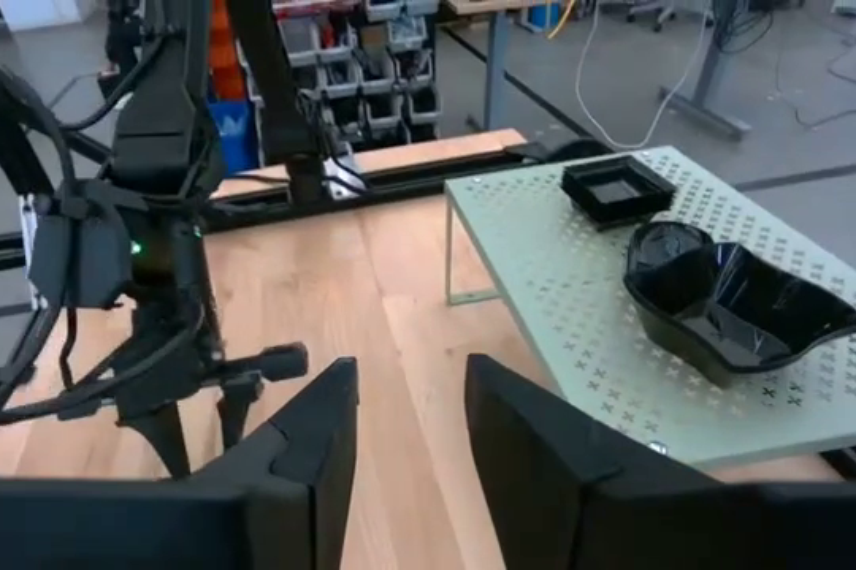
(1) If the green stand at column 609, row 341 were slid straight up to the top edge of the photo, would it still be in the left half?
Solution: no
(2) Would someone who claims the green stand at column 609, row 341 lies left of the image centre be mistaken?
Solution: yes
